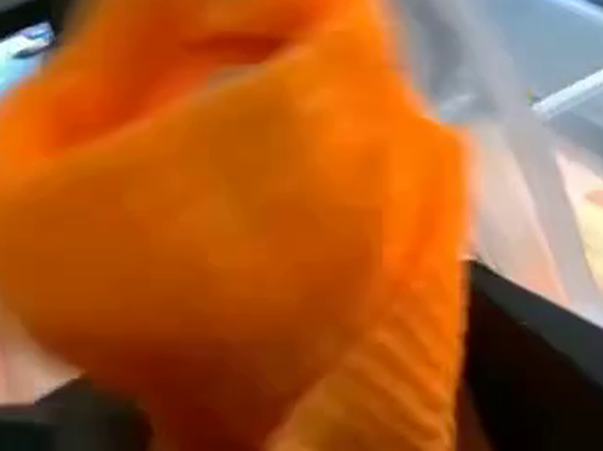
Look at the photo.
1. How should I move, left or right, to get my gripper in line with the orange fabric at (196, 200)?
Left.
